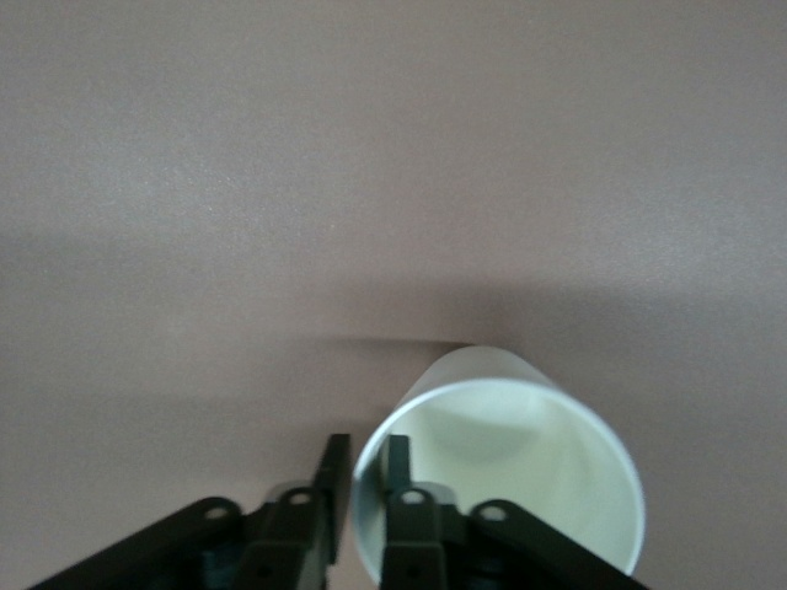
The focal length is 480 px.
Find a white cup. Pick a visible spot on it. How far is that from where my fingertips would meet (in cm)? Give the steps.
Where the fingertips would meet: at (367, 480), depth ≈ 16.4 cm
White cup: at (493, 430), depth ≈ 19.8 cm
Forward = object depth - fingertip depth = 19.8 - 16.4 = 3.4 cm
Right of the fingertips ≈ 5.0 cm
Down from the fingertips ≈ -0.8 cm
Total distance = √(forward² + right² + down²) = √(3.4² + 5.0² + (-0.8)²) = 6.1 cm
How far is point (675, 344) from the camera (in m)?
0.21
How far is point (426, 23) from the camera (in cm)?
19.5
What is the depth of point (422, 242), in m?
0.20
